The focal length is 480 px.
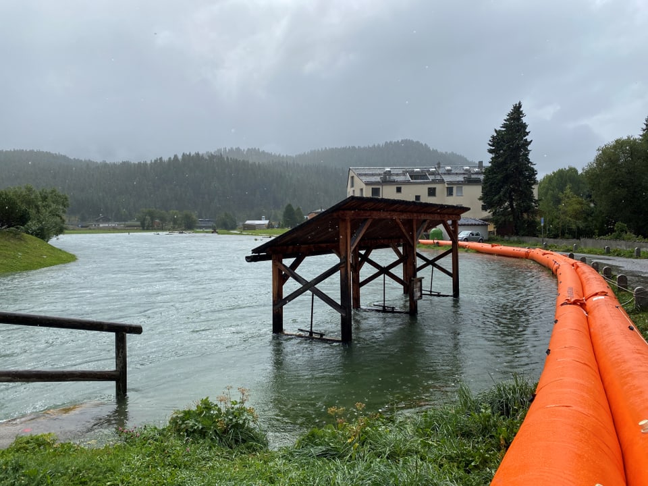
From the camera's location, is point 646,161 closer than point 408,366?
No

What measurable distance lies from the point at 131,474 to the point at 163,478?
11.7 inches

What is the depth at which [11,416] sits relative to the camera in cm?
762

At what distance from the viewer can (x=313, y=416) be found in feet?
23.4

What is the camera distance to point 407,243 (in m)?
15.5

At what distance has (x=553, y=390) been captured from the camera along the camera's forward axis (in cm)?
513

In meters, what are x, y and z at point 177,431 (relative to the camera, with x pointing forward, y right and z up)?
(5.85, -1.79, -2.30)

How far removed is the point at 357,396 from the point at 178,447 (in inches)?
142

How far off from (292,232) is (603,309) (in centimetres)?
680

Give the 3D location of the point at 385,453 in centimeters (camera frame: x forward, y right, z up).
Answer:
(492, 63, -216)

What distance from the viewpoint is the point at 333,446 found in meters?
5.19

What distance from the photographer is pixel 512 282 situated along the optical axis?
22094 millimetres

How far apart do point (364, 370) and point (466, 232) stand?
138 ft

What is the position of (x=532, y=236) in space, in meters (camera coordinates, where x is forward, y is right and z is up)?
(46.69, 20.33, 0.62)

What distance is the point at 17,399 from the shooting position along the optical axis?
851 cm

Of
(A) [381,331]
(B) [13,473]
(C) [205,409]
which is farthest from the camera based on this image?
(A) [381,331]

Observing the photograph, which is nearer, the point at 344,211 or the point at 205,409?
the point at 205,409

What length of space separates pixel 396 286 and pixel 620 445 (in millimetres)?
17549

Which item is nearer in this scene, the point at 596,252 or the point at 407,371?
the point at 407,371

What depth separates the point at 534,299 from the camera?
17.4m

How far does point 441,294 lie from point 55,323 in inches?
571

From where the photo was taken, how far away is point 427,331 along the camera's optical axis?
42.7ft

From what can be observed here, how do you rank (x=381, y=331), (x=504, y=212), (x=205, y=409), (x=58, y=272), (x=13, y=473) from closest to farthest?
(x=13, y=473) → (x=205, y=409) → (x=381, y=331) → (x=58, y=272) → (x=504, y=212)
